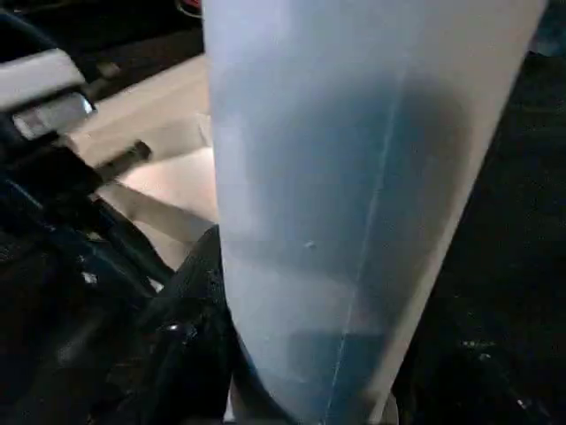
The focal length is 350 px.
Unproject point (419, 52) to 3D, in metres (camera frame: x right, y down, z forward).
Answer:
(0.016, -0.019, 0.040)

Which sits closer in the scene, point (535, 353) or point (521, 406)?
point (521, 406)

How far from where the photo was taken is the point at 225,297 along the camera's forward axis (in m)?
0.071

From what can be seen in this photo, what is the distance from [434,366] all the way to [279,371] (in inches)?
1.17

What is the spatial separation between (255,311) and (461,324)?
38 mm

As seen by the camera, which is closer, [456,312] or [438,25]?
[438,25]

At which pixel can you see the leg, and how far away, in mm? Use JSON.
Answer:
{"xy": [354, 222], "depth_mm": 50}

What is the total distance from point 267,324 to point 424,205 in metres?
0.034

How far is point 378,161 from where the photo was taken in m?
0.046

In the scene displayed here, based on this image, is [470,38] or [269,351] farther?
[269,351]

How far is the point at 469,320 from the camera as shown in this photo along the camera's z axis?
6.6 cm

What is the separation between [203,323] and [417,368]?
0.044m

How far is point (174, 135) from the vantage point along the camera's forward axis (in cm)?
33.4

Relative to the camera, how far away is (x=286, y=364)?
2.61 inches

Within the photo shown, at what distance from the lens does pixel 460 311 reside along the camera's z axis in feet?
0.222

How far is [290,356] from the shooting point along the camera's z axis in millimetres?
65

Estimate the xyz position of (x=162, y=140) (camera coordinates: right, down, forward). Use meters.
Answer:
(-0.114, -0.070, 0.331)

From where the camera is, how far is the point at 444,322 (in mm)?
66
